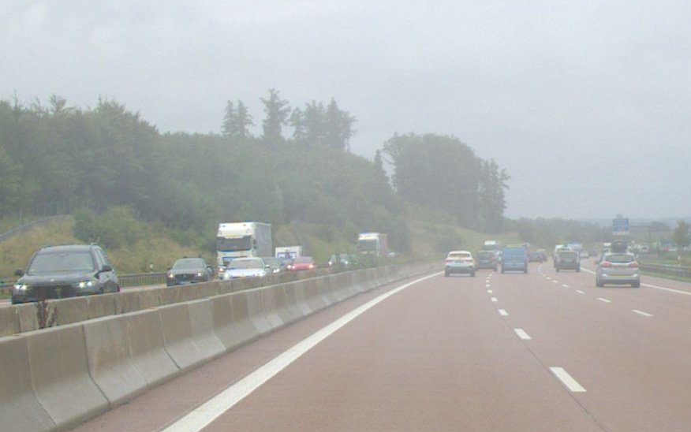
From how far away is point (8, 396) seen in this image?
19.3m

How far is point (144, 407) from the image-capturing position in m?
25.1

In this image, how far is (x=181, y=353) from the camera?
3094cm

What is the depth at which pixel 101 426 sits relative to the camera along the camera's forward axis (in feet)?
74.1

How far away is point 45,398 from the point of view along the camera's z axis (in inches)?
829

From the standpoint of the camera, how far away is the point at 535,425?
904 inches

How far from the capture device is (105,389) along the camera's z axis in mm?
23942
